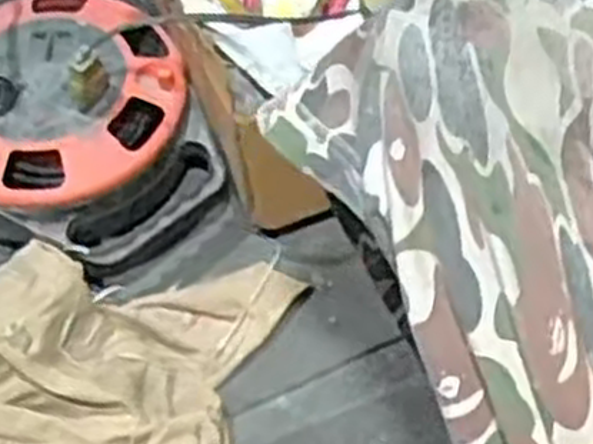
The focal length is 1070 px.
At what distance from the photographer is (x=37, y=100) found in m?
0.798

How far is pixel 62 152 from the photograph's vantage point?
77.9cm

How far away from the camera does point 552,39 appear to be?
397 millimetres

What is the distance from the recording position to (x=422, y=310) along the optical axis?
0.419 m

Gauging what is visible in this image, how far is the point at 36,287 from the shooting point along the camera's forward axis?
75.4 centimetres

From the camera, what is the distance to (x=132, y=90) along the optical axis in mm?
812

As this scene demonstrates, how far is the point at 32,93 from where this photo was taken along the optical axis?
0.803 m

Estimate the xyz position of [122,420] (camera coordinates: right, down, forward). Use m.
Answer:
(-0.119, 0.136, 0.737)

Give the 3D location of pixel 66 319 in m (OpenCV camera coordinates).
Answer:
(-0.159, 0.067, 0.746)

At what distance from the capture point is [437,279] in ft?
1.372

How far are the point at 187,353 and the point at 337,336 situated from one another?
0.109 meters

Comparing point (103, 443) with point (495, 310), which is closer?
point (495, 310)

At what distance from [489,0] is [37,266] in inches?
17.98

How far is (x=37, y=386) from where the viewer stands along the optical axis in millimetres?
741

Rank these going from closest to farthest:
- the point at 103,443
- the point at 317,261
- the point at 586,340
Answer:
the point at 586,340, the point at 103,443, the point at 317,261

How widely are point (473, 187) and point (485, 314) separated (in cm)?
4.8

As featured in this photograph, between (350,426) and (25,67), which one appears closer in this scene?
(350,426)

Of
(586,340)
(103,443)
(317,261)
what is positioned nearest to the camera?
(586,340)

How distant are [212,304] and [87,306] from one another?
3.63 inches

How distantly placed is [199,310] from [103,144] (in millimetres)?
139

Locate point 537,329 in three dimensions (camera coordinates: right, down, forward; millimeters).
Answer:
(89, 39, 395)

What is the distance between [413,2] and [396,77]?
0.099ft

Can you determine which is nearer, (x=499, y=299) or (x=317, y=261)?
(x=499, y=299)
